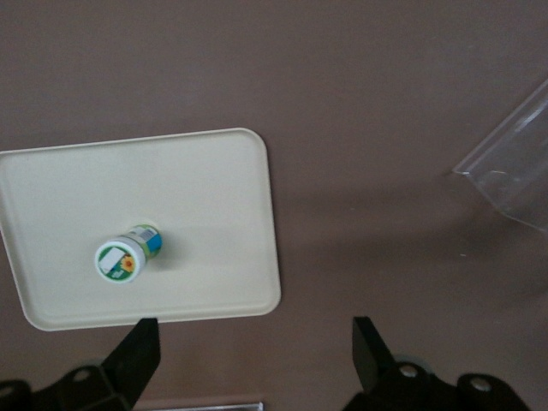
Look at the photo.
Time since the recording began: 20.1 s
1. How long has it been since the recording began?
It has been 20.1 seconds since the recording began.
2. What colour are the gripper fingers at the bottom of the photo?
The gripper fingers are black.
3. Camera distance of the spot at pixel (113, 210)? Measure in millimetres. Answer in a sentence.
Measured from the camera, the spot at pixel (113, 210) is 464 mm away.
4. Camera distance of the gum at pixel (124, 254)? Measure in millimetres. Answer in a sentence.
Along the camera's viewing axis, the gum at pixel (124, 254) is 389 mm out.
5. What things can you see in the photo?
There is a pale tray with a small labelled container on it, a clear plastic object at the right, part of another clear object at the bottom edge, and two gripper fingers, all over a brown surface.
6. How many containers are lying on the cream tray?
Just one.
